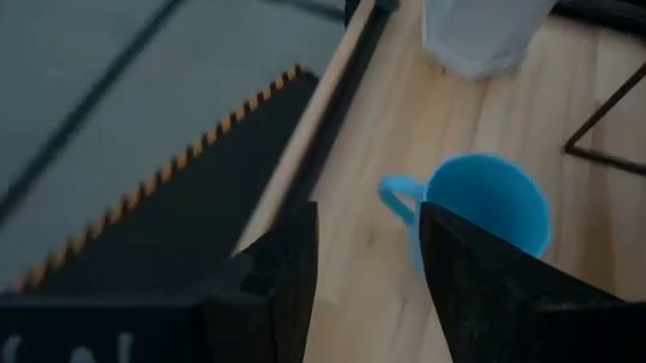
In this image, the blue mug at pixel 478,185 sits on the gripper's right.
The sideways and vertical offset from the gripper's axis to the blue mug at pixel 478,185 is 9.2 cm right and 6.5 cm down.
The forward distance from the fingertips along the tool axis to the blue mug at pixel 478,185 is 16.9 cm.
